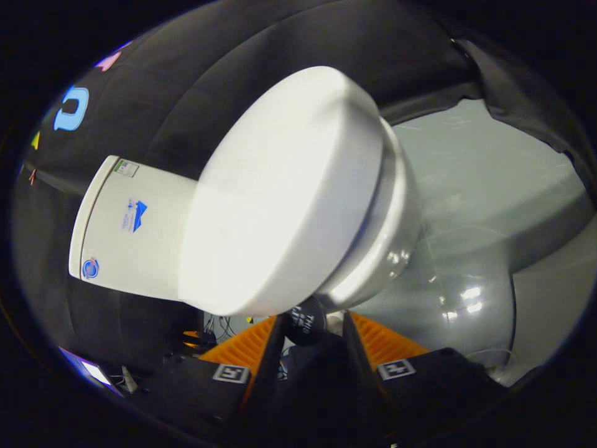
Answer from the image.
**Camera-to-point 456,134 range (cm)? Return JSON.**
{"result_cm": 30}

**Please compute the straight-line distance between point 388,332 and point 423,175. Report lengths in cm. Return JSON.**
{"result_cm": 38}

**Would point 178,150 be more than 30 cm from the camera in this shot? Return JSON.**
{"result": true}

**Is point 456,206 less than 50 cm away from where the picture was taken? Return JSON.**
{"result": true}

**Estimate the camera's range to point 426,162. Report lengths in cm. Return JSON.**
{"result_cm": 35}

